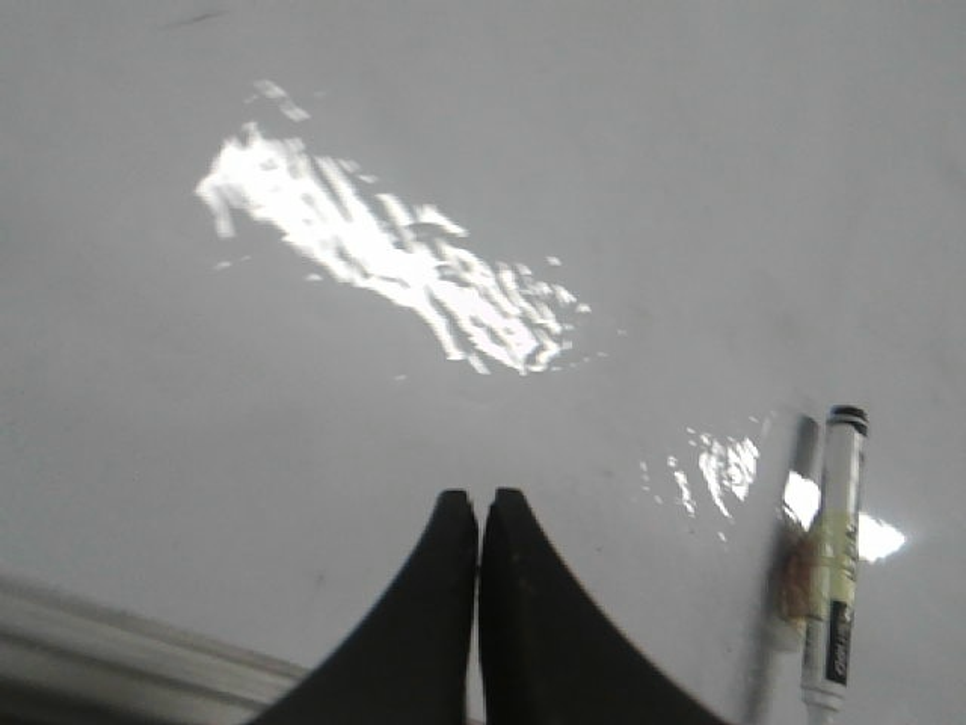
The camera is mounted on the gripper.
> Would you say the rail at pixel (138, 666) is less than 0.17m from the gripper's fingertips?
yes
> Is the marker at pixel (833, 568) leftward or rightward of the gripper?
right
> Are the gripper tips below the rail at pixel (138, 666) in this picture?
no
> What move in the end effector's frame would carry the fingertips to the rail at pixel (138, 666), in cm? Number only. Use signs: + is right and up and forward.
[-7.7, -5.7, 3.5]
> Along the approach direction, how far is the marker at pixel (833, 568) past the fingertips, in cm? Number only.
13.3
